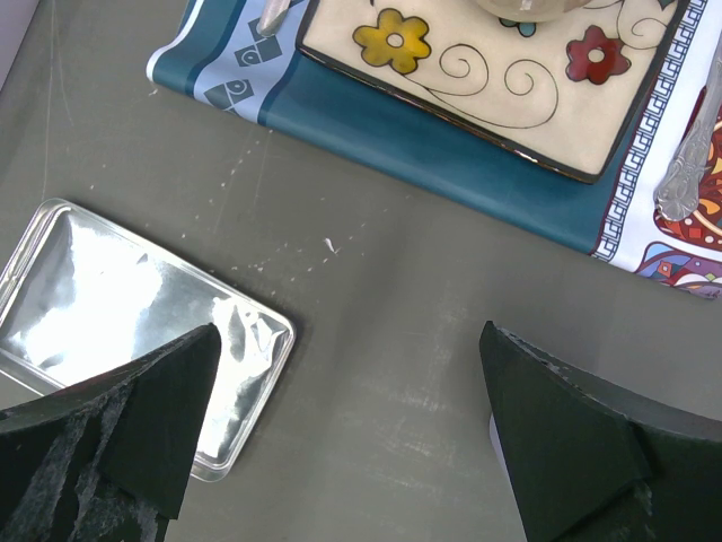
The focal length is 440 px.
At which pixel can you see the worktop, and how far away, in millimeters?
[394, 293], 294 millimeters

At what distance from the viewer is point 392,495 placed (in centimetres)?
29.1

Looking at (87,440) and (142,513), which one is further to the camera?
(142,513)

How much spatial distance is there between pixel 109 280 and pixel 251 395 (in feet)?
0.41

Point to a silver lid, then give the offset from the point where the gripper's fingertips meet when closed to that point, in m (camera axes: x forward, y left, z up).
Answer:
(103, 293), offset (0.148, 0.171, 0.008)

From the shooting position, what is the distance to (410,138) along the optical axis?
0.29 metres

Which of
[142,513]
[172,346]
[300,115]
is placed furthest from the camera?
[300,115]

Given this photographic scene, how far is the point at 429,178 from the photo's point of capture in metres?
0.29

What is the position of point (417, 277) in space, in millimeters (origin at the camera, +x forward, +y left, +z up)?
(294, -38, -2)

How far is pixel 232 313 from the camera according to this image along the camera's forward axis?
0.29 metres

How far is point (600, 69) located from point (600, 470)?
0.924 feet

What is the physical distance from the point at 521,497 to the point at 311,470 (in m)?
0.20

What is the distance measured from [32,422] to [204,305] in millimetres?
230

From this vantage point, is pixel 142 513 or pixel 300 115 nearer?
pixel 142 513

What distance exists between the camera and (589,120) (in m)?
0.28

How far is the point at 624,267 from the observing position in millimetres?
281

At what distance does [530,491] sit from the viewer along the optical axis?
10.9 centimetres

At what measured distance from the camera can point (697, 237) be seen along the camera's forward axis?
11.07 inches

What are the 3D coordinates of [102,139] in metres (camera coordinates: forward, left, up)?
(0.302, 0.178, 0.093)
